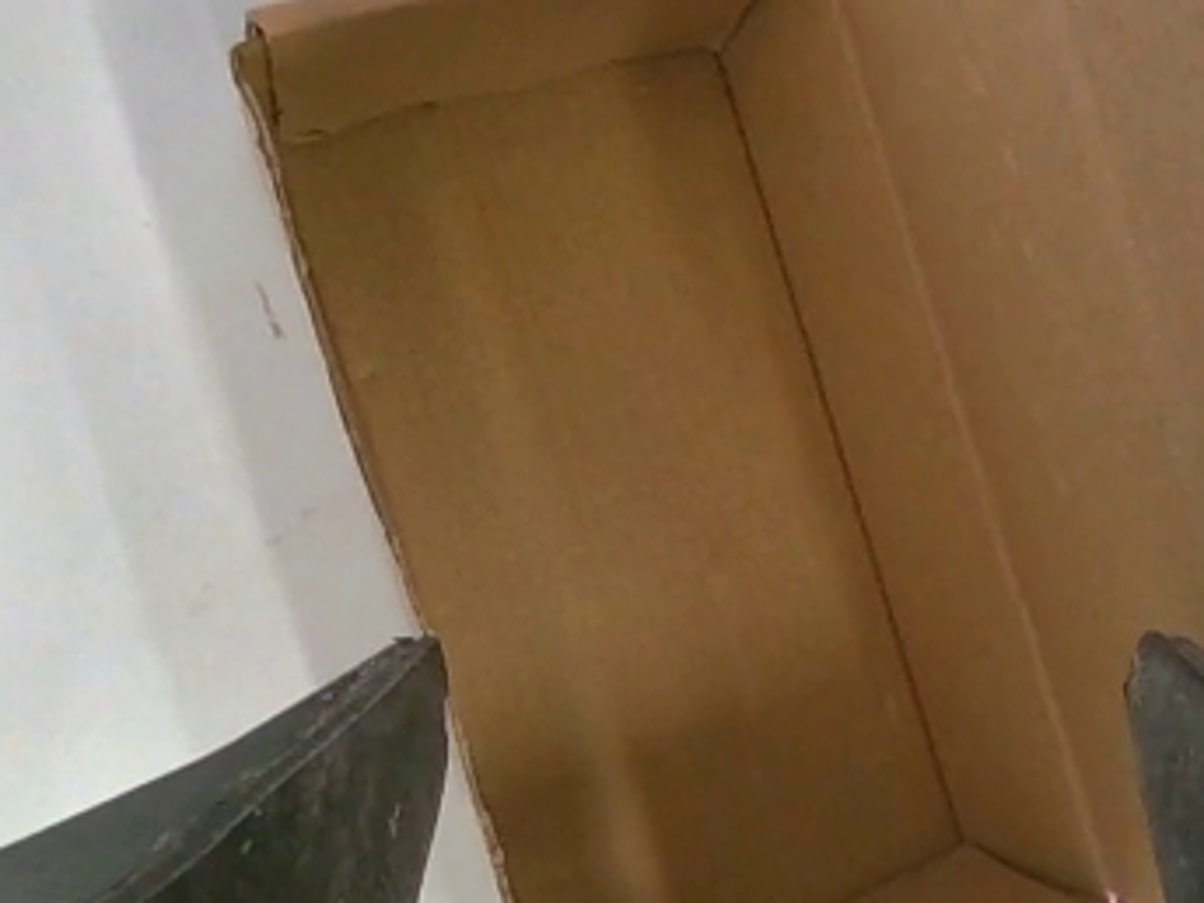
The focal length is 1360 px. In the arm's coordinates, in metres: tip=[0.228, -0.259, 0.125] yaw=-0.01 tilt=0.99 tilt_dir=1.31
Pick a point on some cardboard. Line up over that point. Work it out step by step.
Cardboard: pixel (845, 320)
Going straight down, the gripper lands at: (570, 625)
Offset right in the image ≈ 0.043 m
Offset up in the image ≈ 0.053 m
Image right, in the arm's axes = (cos(yaw), sin(yaw)) = (cos(-0.01), sin(-0.01)) = (1.000, -0.010)
Image up, in the arm's axes = (-sin(yaw), cos(yaw)) = (0.010, 1.000)
Move = offset right × image right + offset up × image up = 0.043 × (1.000, -0.010) + 0.053 × (0.010, 1.000) = (0.044, 0.053) m
Goal = tip + move = (0.228, -0.259) + (0.044, 0.053) = (0.272, -0.206) m
Length of the move = √(0.044² + 0.053²) = 0.069 m
Lined up to begin with (within 0.02 m)? 0.069 ≥ 0.02, so no
